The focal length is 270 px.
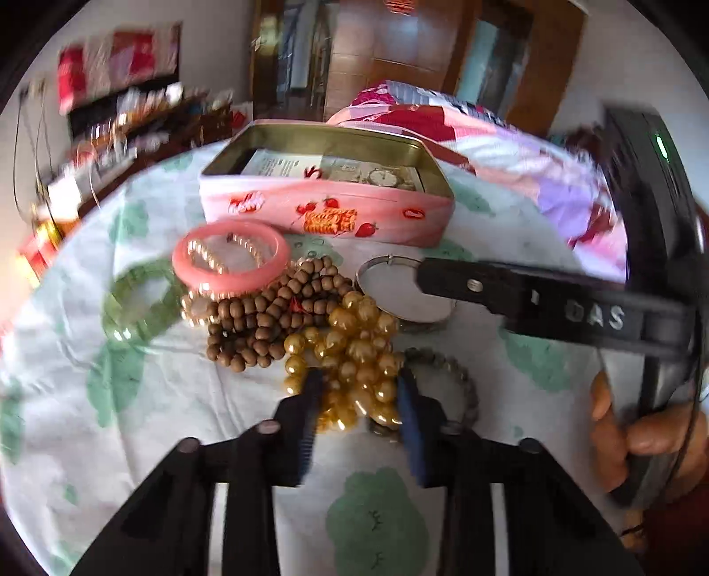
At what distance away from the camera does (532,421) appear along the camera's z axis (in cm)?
12.9

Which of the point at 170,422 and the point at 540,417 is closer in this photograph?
the point at 170,422

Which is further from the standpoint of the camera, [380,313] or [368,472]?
[380,313]

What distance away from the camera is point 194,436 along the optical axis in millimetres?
102

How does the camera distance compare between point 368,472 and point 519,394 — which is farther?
point 519,394

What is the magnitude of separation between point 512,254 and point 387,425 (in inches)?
8.14

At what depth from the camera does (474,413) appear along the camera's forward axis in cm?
13.1

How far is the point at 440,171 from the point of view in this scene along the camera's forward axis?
0.706 feet

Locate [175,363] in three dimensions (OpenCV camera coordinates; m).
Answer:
(-0.100, 0.032, 0.122)

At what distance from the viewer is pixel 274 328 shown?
12.8 centimetres

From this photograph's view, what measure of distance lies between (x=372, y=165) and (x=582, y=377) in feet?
1.01

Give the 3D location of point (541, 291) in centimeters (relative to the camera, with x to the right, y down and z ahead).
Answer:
(5.8, -0.5, 7.1)

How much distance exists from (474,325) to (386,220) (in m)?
0.10

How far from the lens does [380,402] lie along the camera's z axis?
0.11 meters

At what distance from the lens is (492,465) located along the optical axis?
6.2 cm

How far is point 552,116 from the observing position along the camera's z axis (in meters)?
1.92

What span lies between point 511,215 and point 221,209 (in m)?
0.30

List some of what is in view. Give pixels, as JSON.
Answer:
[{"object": "amber bead string", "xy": [355, 355]}, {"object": "pink bangle", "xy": [231, 257]}, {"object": "green bead bracelet", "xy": [142, 306]}, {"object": "grey bead bracelet", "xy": [465, 383]}, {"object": "silver bangle", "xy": [390, 266]}]
